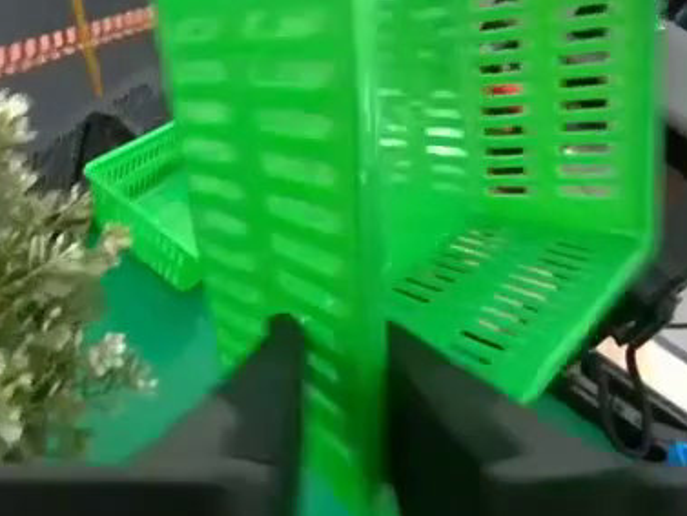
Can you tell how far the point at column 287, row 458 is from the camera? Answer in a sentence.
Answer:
The estimated depth of the point at column 287, row 458 from the camera is 6.9 centimetres.
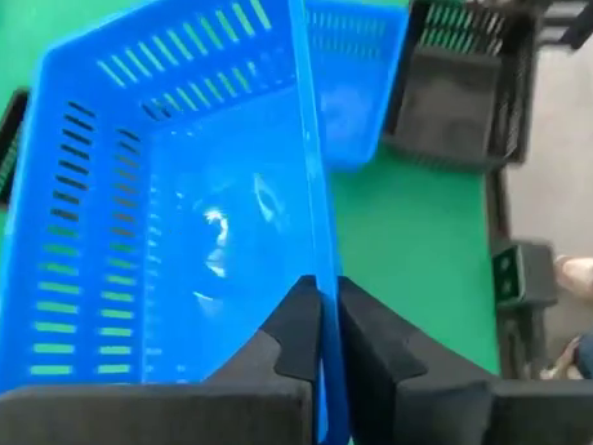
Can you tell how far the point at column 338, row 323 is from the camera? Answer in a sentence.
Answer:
The estimated depth of the point at column 338, row 323 from the camera is 9.2 centimetres.
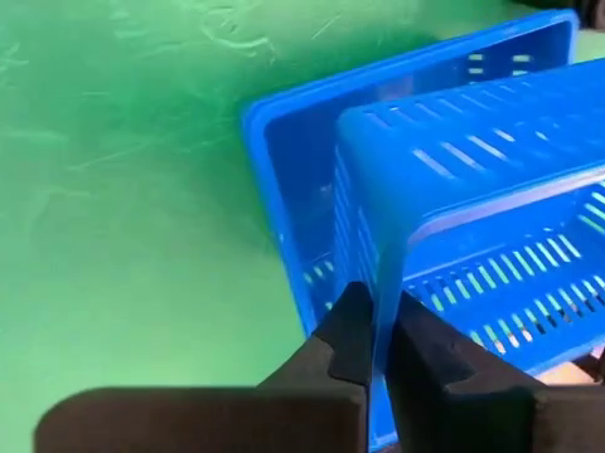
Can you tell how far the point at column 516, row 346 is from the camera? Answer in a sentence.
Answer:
The estimated depth of the point at column 516, row 346 from the camera is 15.5 centimetres.
